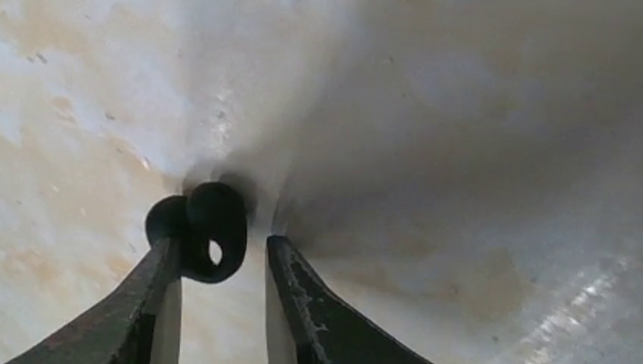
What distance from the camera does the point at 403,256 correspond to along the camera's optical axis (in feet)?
0.448

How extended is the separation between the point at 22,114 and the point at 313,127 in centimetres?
9.2

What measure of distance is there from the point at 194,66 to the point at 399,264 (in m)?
0.058

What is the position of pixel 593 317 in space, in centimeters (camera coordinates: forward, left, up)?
(12.4, -4.8, -2.4)

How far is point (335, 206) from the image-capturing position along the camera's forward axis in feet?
0.449

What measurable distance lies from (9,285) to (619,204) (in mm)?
226

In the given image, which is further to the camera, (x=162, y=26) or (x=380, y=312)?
(x=380, y=312)

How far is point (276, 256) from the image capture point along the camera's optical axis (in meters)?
0.132

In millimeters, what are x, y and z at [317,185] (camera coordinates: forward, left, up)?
(136, 1, -1)

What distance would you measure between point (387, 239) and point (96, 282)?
0.117m

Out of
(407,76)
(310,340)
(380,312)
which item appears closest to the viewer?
(310,340)

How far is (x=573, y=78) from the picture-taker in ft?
0.322

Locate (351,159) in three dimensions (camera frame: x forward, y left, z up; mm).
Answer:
(127, -5, 4)

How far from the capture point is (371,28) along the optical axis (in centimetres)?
10.8

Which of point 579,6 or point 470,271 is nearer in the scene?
point 579,6

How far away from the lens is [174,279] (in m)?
0.126

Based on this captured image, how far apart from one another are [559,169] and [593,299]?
28mm

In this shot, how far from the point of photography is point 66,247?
207 mm

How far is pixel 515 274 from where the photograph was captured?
126 mm

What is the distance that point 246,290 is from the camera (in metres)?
0.171

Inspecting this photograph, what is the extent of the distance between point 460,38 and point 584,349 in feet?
0.215

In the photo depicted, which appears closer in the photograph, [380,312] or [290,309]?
[290,309]

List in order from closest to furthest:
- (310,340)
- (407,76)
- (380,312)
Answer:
(310,340), (407,76), (380,312)
